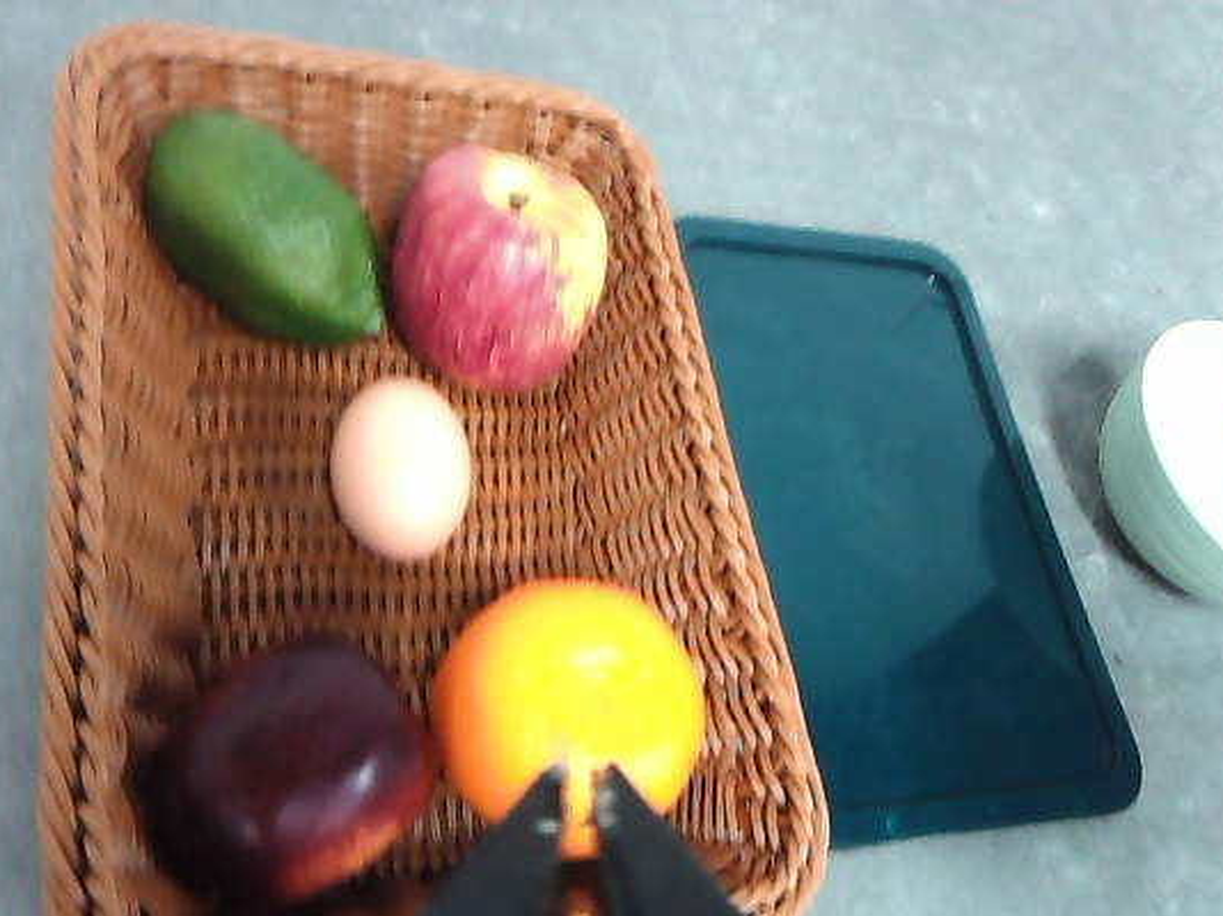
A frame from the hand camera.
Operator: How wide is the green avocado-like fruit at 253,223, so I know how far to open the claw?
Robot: Probably around 2.1 in.
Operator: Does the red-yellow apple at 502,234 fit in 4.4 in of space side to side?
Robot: yes
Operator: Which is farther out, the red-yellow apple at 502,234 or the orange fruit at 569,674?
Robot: The red-yellow apple.
